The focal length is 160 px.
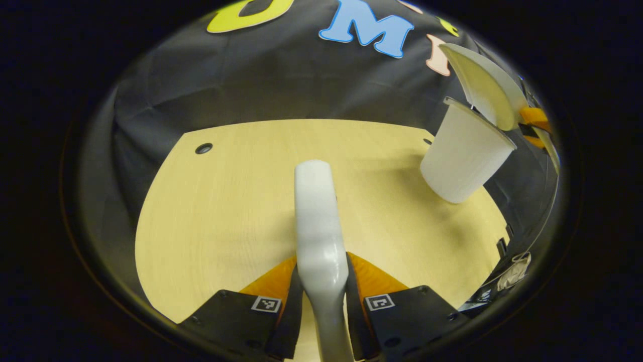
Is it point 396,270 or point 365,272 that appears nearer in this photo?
point 365,272

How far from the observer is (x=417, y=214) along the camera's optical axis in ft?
0.985

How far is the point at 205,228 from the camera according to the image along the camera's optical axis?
217 millimetres

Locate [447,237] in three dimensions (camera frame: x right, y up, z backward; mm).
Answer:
(287, -143, -259)

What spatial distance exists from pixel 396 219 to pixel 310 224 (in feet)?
0.771

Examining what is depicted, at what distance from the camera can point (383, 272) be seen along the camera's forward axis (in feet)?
0.315

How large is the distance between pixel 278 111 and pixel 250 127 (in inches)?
4.11

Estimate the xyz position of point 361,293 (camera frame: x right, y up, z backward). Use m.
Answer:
(0.025, -0.078, -0.073)

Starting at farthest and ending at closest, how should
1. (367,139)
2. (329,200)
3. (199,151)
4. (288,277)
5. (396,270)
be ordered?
(367,139)
(199,151)
(396,270)
(329,200)
(288,277)

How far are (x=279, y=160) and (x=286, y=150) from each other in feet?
0.148

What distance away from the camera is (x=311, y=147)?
41.0 centimetres

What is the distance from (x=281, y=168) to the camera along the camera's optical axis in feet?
1.135

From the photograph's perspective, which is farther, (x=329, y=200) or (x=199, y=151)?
(x=199, y=151)

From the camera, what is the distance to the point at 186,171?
292mm

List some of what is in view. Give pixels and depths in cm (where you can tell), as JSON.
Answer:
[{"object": "white broom handle", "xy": [316, 211], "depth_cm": 12.7}, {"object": "white garbage bin", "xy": [464, 153]}, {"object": "pale dustpan", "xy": [485, 88]}, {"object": "wooden desktop", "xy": [226, 216], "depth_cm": 24.4}]

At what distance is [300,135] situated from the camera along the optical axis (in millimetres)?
441

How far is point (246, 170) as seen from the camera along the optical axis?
12.82 inches

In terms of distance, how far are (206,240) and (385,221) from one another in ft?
1.084
